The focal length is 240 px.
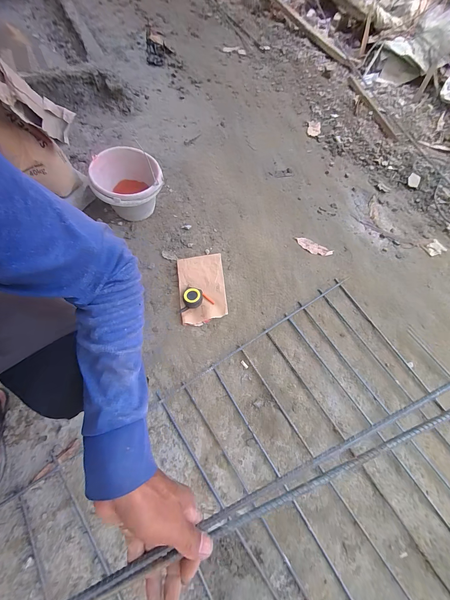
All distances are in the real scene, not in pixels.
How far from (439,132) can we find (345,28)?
1.020 metres

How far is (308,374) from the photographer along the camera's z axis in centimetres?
80.2

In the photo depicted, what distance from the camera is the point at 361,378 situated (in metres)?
0.806

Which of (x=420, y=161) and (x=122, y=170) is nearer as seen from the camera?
(x=122, y=170)

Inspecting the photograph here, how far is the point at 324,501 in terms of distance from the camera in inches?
25.43

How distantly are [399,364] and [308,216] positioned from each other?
0.698 meters

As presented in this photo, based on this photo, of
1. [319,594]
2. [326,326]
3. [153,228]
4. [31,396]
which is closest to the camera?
[31,396]

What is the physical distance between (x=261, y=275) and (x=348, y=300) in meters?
0.351

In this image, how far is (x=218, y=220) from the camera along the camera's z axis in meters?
1.026

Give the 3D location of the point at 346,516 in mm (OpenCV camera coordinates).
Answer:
(329, 587, 650)

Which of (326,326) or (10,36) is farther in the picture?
(10,36)

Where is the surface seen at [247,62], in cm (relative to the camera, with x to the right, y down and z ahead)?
(14.4, -151.2, 152.1)

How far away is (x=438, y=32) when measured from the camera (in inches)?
53.47

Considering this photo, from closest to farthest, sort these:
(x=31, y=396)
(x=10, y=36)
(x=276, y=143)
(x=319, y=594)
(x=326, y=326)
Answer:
(x=31, y=396) < (x=319, y=594) < (x=326, y=326) < (x=276, y=143) < (x=10, y=36)

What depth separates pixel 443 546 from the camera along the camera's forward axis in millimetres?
627

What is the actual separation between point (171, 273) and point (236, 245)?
284 mm

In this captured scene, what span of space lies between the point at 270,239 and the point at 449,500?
98.9 centimetres

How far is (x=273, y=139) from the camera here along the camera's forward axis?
4.158ft

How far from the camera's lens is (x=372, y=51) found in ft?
5.018

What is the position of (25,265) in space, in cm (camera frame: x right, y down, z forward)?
(-16.8, -2.9, 20.1)

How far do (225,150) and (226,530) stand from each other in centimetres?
147.6

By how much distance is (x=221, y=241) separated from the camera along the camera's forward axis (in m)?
0.985

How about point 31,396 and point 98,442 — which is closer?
point 98,442
